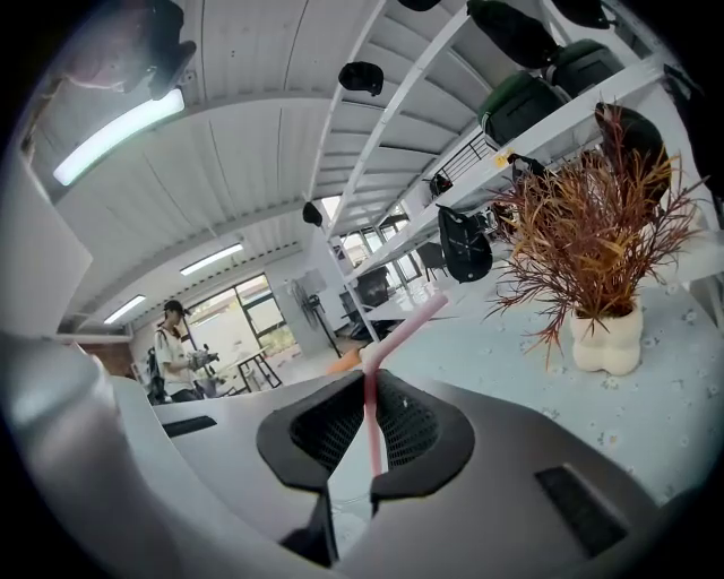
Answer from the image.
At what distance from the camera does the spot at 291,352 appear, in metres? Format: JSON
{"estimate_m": 3.90}
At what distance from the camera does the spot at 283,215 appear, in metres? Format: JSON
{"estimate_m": 2.78}
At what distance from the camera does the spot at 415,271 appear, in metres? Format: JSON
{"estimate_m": 5.63}
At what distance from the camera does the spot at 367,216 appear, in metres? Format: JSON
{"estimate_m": 1.45}
